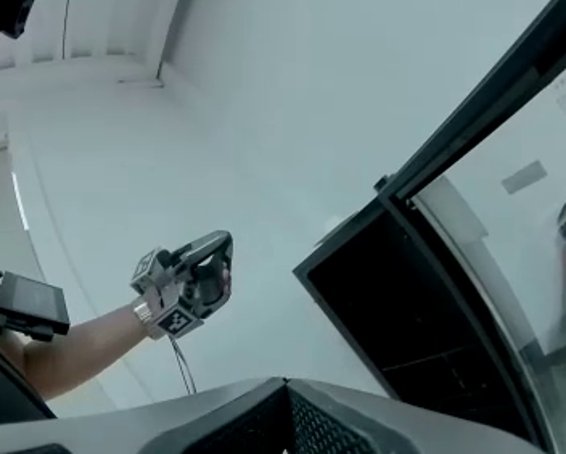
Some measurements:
**Question:** Which has the larger distance to the camera, the spot at pixel <187, 57> or the spot at pixel <240, 76>?
**Answer:** the spot at pixel <187, 57>

**Question:** What distance separates the spot at pixel <177, 317> from the camera? Measure in m.
**Answer:** ~0.335 m

**Question:** In terms of distance to the camera, which is greater: the spot at pixel <303, 160> or the spot at pixel <188, 113>?
**Answer:** the spot at pixel <188, 113>

**Question:** Find the distance between the spot at pixel <303, 205> and the camera. Measure in m.
**Answer:** ~1.168 m

